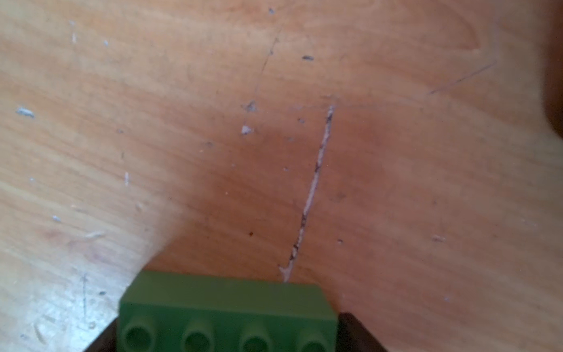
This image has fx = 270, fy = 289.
Operator: How far away from the viewer does the surface at (372, 54) sit? Tell me briefly.
Robot: It's 9.8 centimeters away.
Operator: Does the dark green eight-stud lego brick at (227, 342) appear deeper in the image than the surface at (482, 174)?
Robot: no
Operator: I need the actual distance from the dark green eight-stud lego brick at (227, 342) to the surface at (478, 337), not the on-screen one. Tell me briefly.
Robot: 9.7 centimeters or so.
Operator: What's the distance to the surface at (86, 328) from the camera position? Tell me briefly.
Robot: The depth is 9.0 centimeters.
Operator: Need depth of the surface at (78, 64) from the camera. Tell me briefly.
Robot: Maybe 8.2 centimeters.
Operator: Tell me which of the surface at (264, 125) and the surface at (478, 337) sits nearer to the lens. Tell me briefly.
Robot: The surface at (264, 125) sits closer.
